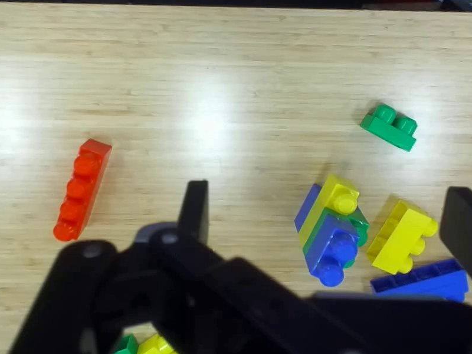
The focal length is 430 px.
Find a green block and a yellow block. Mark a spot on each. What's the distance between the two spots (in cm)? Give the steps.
Green block: at (387, 130), depth ≈ 53.5 cm
Yellow block: at (401, 239), depth ≈ 58.2 cm
Difference across the image ≈ 15.0 cm
Depth difference = 58.2 - 53.5 = 4.7 cm
Total distance = sqrt(difference across the image^2 + depth difference^2) = sqrt(15.0^2 + 4.7^2) = 15.7 cm
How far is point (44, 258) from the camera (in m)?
0.615
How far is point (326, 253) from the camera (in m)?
0.475
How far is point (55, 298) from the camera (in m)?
0.090
